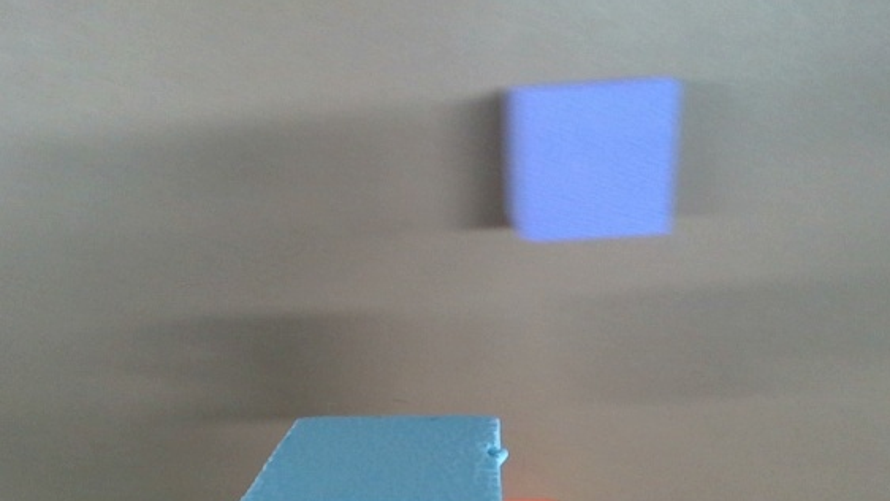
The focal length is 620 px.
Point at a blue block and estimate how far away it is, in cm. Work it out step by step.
Pixel: (593, 148)
Edges: (591, 83), (598, 236)
Size in the image = sqrt((598 - 591)^2 + (236 - 83)^2) = 153 px
Real size ≈ 5.7 cm
Distance = focal length * real size / size in the image = 620 * 5.7 / 153 = 23.1 cm
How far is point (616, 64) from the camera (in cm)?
27.1
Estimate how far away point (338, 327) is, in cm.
33.2
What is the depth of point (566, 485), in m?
0.367
